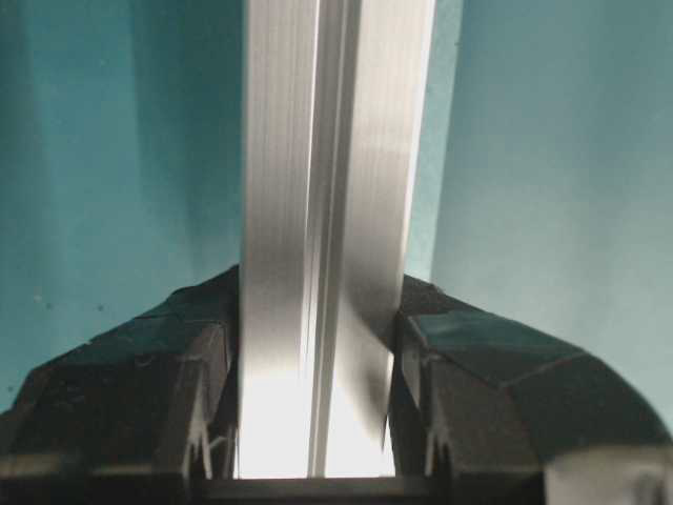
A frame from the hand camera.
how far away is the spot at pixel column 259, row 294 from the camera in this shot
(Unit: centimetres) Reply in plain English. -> About 11.6 cm.
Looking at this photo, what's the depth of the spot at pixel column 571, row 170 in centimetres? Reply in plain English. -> It's roughly 25.3 cm from the lens.
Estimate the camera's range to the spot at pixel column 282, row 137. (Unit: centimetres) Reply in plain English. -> Maybe 10.9 cm.
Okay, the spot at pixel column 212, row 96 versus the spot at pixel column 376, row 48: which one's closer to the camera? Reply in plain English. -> The spot at pixel column 376, row 48 is in front.
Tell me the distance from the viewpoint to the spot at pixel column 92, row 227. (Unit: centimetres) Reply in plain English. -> About 26.3 cm from the camera.
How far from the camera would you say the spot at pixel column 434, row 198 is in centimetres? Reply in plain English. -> Roughly 25.8 cm from the viewpoint.
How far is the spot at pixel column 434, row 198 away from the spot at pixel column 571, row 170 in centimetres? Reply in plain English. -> Looks like 5.2 cm.
